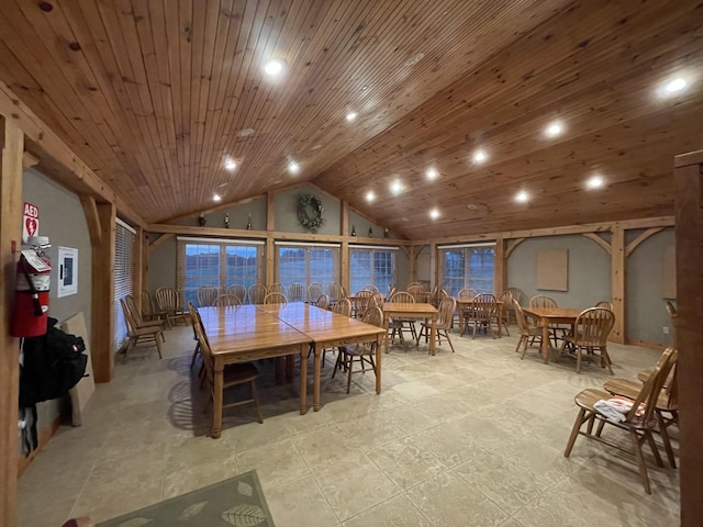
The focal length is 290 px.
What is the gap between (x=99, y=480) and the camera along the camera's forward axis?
1.94 meters

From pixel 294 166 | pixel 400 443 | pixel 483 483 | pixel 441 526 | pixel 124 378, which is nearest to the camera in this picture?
pixel 441 526

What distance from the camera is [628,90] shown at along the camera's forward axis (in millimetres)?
3055

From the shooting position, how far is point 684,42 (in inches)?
98.0

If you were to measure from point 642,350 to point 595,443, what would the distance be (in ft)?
12.7

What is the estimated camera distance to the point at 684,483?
109 cm

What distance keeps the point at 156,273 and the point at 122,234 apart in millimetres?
2060

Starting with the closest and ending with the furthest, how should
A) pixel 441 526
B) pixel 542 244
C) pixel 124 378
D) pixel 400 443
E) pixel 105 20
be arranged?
pixel 105 20 < pixel 441 526 < pixel 400 443 < pixel 124 378 < pixel 542 244

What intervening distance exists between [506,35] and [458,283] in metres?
6.87

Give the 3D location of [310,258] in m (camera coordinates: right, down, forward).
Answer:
(-1.20, -0.14, 8.48)

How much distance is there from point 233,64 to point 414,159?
4.26 meters

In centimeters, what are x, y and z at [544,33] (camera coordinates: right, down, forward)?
(179, -213, 271)

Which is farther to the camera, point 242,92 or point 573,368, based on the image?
point 573,368

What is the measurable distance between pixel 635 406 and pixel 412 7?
9.81 ft

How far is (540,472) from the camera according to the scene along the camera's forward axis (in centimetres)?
205

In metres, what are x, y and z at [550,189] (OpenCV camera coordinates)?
(3.45, -1.28, 5.05)

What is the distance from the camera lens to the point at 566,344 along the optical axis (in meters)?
4.61

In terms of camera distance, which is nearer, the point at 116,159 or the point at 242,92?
the point at 242,92

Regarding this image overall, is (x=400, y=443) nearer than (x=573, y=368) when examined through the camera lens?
Yes

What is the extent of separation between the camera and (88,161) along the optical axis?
2.56 m

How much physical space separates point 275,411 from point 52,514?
1.54 meters

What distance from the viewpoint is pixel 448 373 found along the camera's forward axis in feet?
12.8

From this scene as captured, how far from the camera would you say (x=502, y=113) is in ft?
12.5
